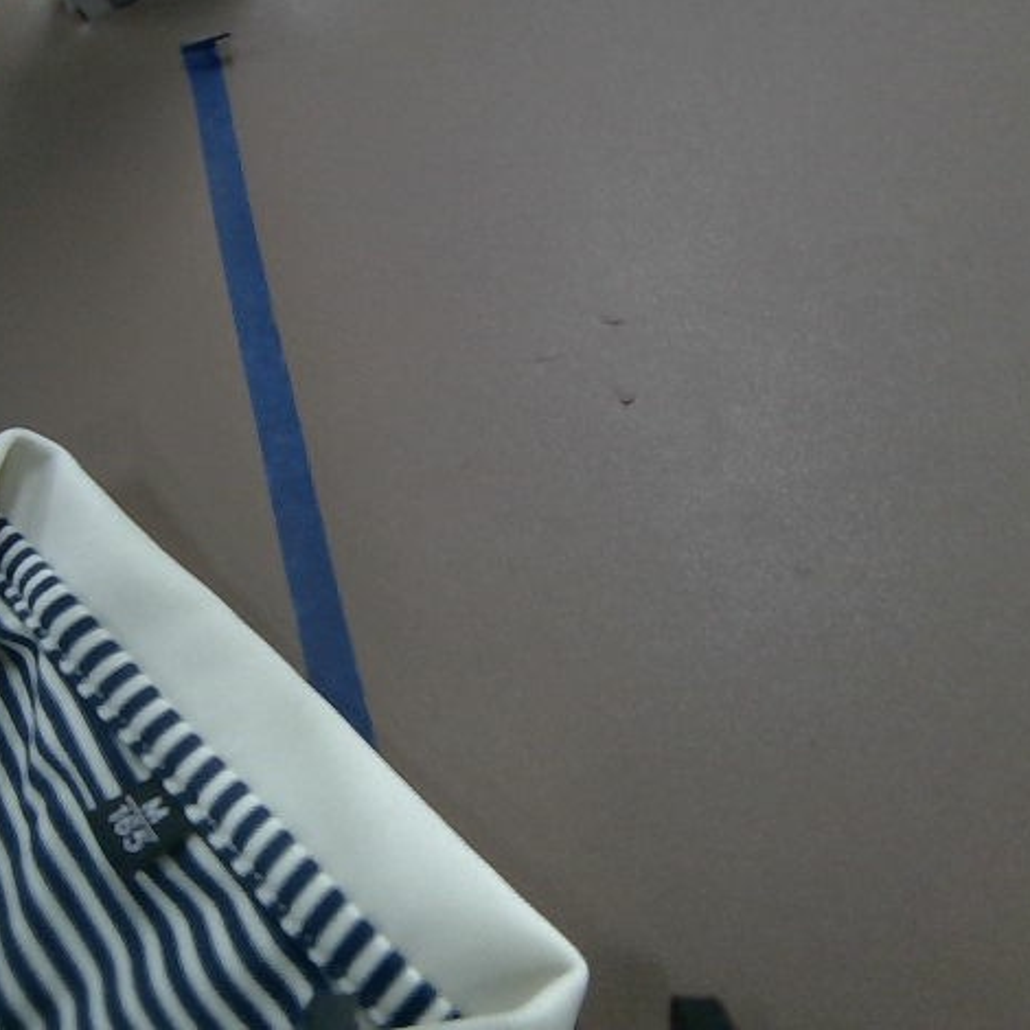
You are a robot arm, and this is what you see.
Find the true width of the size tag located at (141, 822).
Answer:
14 millimetres.
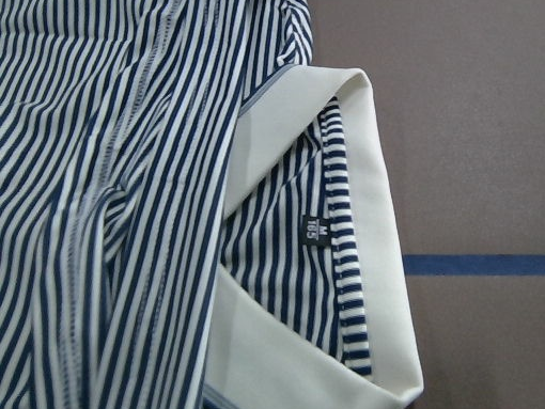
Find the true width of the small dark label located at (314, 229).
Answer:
13 millimetres.
